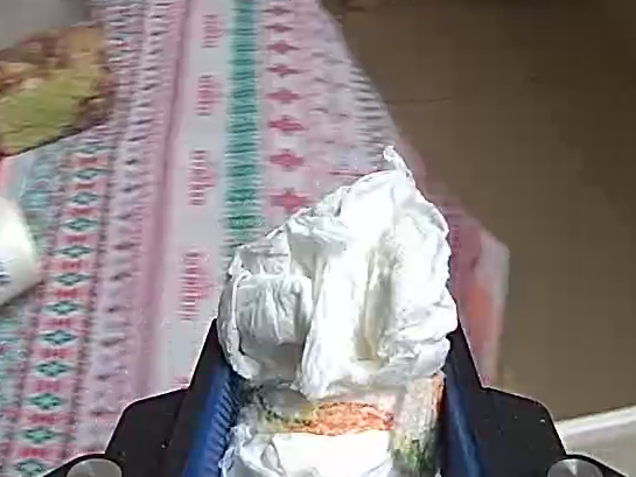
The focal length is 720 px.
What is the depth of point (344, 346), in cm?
9.7
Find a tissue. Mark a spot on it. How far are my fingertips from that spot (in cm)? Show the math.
Where the fingertips would meet: pixel (347, 362), depth ≈ 12.9 cm
Tissue: pixel (336, 317), depth ≈ 9.8 cm
Forward = object depth − fingertip depth = 9.8 − 12.9 = -3.1 cm
Right of the fingertips ≈ -0.2 cm
Down from the fingertips ≈ -1.5 cm
Distance = √(forward² + right² + down²) = √((-3.1)² + (-0.2)² + (-1.5)²) = 3.4 cm
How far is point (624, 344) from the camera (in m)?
0.593
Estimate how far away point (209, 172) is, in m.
0.393
